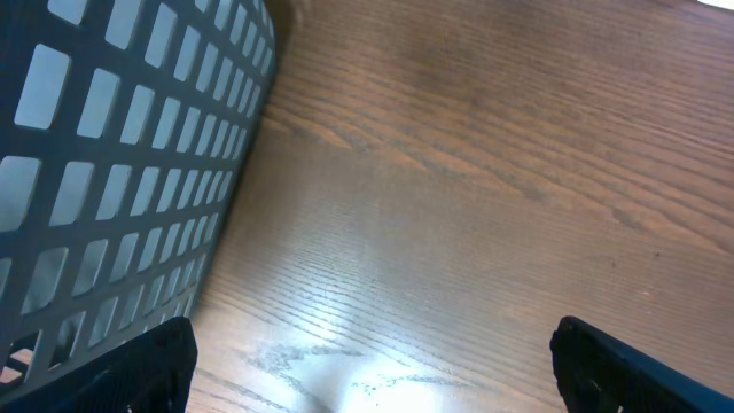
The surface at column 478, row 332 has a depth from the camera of 34.6 cm.
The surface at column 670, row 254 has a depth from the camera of 33.0 cm.
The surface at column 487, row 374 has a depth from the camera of 34.7 cm.
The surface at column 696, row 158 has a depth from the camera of 32.5 cm.
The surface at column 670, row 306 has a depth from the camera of 33.1 cm.
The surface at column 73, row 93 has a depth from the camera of 13.2 cm.
